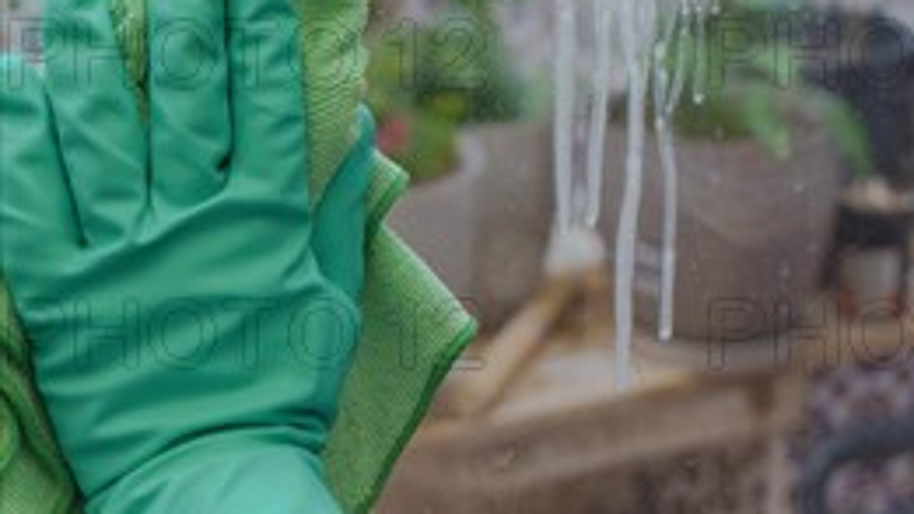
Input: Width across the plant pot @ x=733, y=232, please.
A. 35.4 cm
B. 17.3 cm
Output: B. 17.3 cm
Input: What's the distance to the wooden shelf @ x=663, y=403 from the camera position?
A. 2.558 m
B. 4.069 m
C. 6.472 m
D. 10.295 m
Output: A. 2.558 m
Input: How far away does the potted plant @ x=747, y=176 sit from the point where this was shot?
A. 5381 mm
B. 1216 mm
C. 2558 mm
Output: C. 2558 mm
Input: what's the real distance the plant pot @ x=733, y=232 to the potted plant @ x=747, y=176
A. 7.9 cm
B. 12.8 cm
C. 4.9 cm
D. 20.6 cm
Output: C. 4.9 cm
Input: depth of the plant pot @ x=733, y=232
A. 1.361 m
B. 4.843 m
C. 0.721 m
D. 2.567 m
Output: D. 2.567 m
